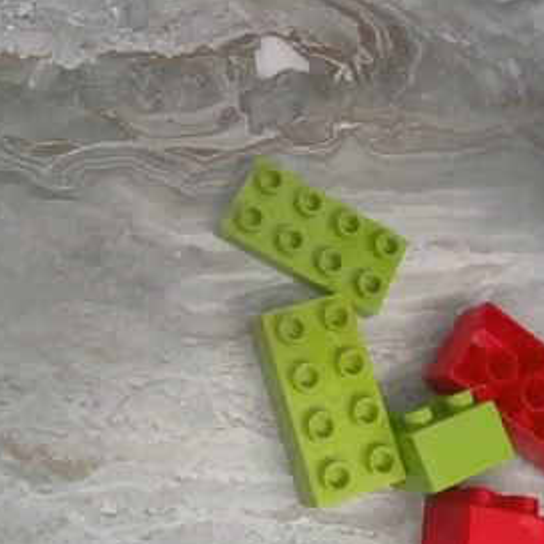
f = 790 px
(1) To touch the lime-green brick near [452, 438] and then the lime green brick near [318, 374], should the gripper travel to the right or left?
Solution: left
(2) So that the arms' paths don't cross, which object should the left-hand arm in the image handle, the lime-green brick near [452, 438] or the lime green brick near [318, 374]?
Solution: the lime green brick
